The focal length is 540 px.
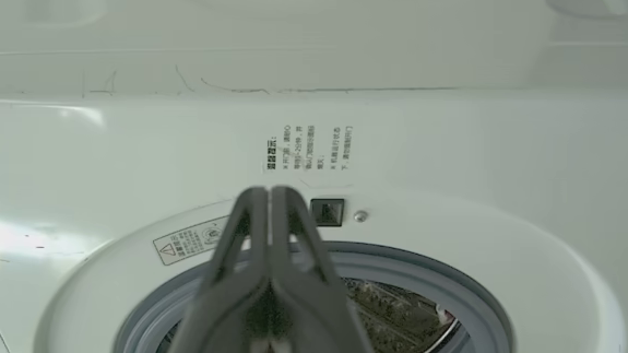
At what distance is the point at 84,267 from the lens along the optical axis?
358 millimetres

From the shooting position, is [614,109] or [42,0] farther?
[42,0]

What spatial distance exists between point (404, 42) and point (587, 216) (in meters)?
0.16

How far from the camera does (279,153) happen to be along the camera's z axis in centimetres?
30.4

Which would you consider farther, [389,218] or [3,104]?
[389,218]

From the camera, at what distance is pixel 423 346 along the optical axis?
62.3 centimetres

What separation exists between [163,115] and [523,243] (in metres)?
0.26

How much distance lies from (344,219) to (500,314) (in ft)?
0.56

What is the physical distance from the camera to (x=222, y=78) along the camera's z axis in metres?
0.29

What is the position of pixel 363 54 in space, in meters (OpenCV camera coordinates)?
(0.028, -0.072, 0.320)

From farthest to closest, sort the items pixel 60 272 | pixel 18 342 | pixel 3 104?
pixel 18 342 > pixel 60 272 > pixel 3 104

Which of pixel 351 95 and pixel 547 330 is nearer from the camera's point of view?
pixel 351 95

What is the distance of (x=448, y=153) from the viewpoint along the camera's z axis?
1.025 feet

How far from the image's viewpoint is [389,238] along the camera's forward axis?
0.38m

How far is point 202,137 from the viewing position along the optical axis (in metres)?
0.29

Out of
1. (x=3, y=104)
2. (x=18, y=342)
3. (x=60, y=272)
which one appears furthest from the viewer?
(x=18, y=342)

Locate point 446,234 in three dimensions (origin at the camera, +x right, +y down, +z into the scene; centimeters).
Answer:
(9.0, 4.0, 38.2)

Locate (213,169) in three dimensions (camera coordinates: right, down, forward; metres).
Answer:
(-0.059, -0.004, 0.307)

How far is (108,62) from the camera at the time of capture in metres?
0.30

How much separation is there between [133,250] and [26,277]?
0.07 metres

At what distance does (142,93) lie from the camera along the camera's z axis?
27.8 cm

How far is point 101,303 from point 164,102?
0.658 feet

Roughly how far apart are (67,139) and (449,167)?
0.713 feet
